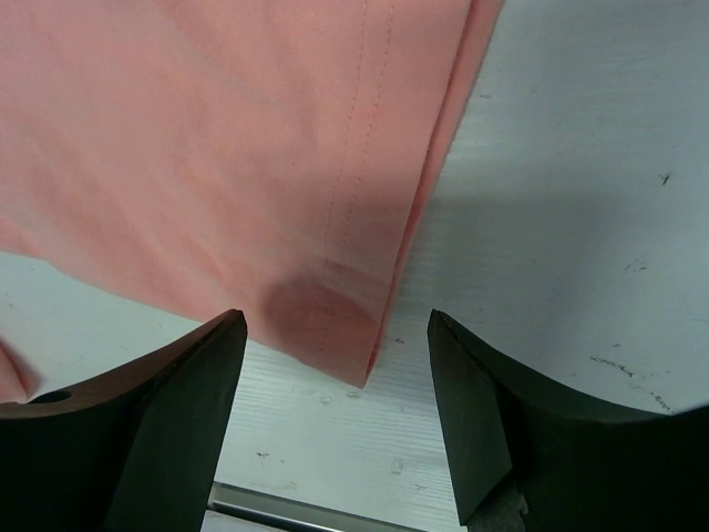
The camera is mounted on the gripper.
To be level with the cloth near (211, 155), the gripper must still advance 0.035 metres.
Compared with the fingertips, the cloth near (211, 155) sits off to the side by 0.040 metres left.
